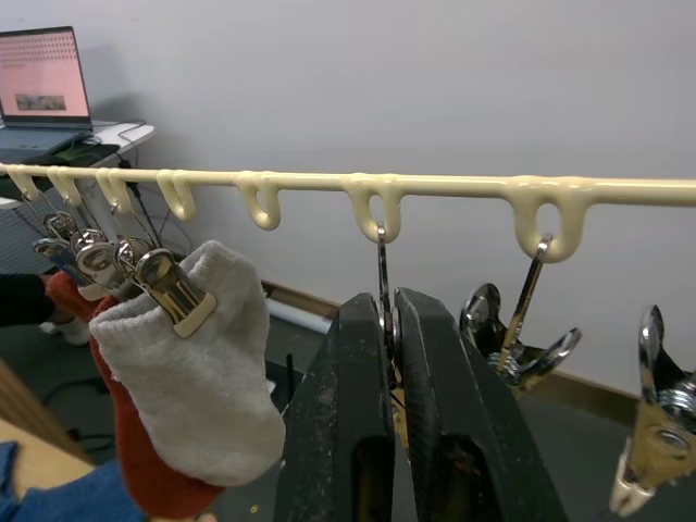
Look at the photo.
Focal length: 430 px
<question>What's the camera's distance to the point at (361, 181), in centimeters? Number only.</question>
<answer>9.9</answer>
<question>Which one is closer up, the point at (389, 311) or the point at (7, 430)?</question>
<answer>point at (389, 311)</answer>
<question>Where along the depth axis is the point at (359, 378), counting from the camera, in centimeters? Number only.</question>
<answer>6.8</answer>
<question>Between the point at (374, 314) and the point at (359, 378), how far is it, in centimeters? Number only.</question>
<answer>2.0</answer>
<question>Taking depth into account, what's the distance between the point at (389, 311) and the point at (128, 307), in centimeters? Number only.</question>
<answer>11.5</answer>
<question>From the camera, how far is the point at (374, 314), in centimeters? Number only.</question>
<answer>8.6</answer>
